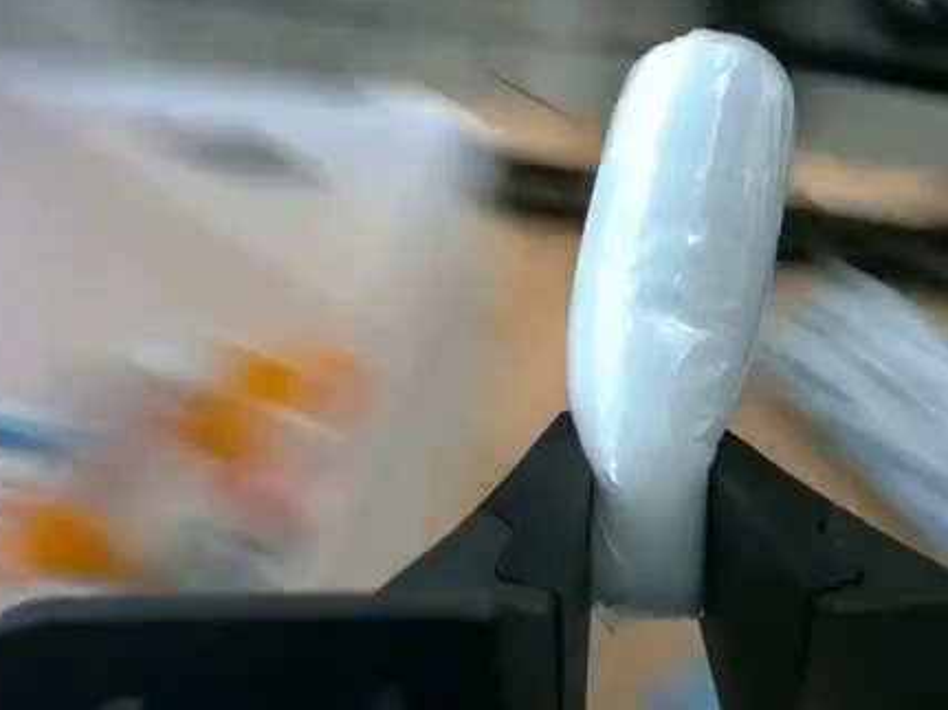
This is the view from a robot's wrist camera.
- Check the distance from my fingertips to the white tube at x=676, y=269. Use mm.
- about 32 millimetres
